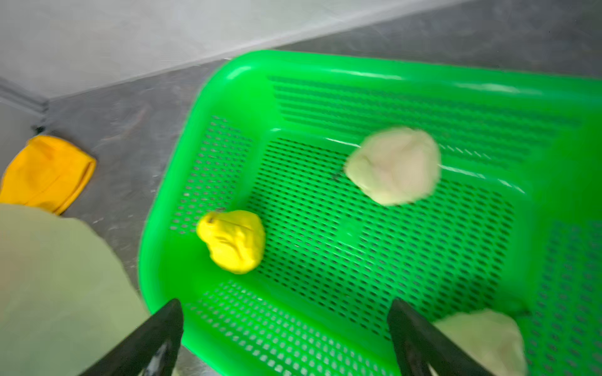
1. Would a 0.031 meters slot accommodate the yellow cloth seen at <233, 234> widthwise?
no
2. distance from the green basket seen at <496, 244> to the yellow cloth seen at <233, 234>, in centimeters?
26.3
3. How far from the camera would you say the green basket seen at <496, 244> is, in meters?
0.203
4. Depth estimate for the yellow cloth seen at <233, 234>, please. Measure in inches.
9.0
